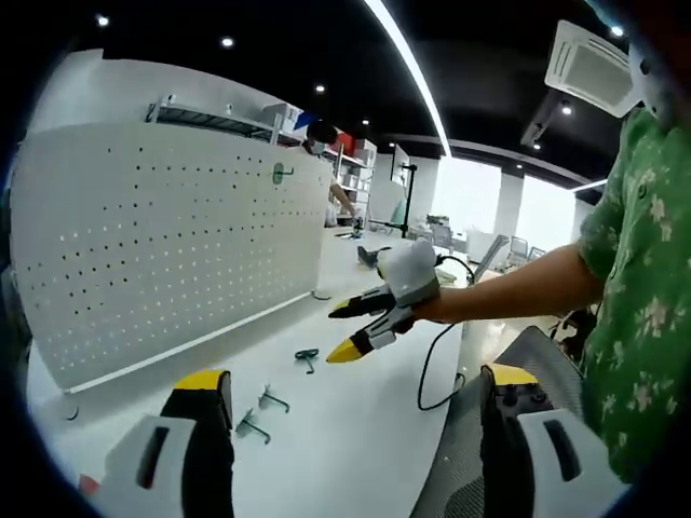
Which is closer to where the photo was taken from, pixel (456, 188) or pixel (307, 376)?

Pixel (307, 376)

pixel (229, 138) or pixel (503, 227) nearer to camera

Pixel (229, 138)

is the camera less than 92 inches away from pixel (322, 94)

Nope

